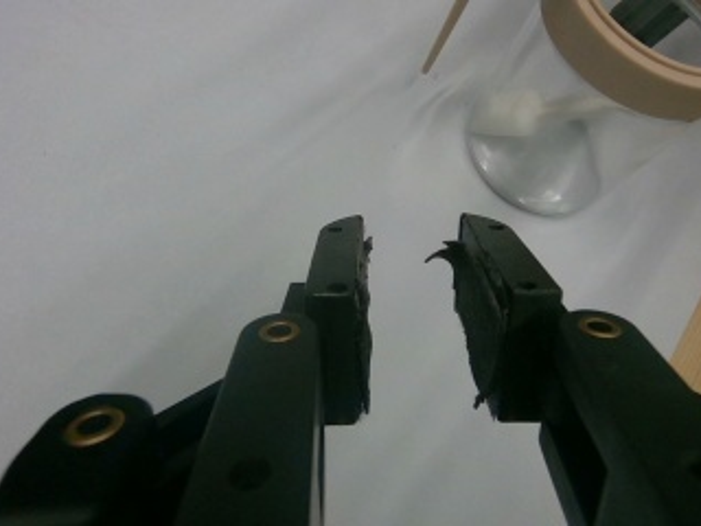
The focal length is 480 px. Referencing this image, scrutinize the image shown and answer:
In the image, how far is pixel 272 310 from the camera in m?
0.191

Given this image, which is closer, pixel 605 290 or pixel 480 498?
pixel 480 498

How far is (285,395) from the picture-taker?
0.062 meters

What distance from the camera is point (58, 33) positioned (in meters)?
0.224

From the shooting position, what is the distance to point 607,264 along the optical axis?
8.89 inches

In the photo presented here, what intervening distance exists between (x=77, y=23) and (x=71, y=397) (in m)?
0.172

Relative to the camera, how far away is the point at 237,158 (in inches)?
8.42

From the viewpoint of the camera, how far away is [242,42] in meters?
0.240

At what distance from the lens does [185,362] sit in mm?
178

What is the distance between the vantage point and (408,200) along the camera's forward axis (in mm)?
221

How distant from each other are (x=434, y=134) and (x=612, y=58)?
10.4 cm

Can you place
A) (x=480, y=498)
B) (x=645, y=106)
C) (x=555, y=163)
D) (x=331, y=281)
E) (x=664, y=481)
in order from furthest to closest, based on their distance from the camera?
(x=555, y=163)
(x=480, y=498)
(x=645, y=106)
(x=331, y=281)
(x=664, y=481)

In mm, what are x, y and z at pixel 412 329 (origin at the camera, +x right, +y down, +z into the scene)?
(26, 28, 197)

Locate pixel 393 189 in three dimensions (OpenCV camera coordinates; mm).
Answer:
(20, -34, 222)

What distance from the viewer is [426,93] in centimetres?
24.8

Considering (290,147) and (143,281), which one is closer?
(143,281)

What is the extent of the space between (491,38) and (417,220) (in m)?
0.136

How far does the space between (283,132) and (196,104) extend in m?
0.041

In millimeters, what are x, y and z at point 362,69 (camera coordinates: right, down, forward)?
(7, -101, 246)

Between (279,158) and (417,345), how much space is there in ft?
0.338

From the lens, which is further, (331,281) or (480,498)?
(480,498)

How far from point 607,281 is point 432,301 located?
0.091 metres

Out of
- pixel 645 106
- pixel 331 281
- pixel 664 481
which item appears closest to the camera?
pixel 664 481
